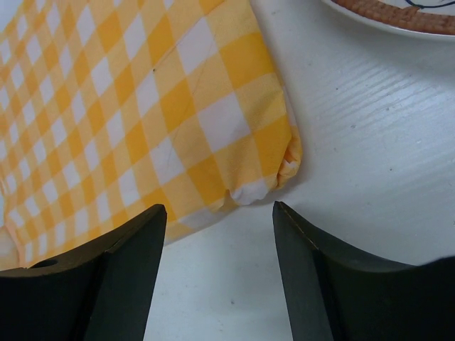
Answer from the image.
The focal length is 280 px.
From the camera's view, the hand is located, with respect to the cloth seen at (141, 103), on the right.
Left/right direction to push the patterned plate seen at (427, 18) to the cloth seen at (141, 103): left.
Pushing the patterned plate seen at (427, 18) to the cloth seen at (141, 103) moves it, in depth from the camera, farther
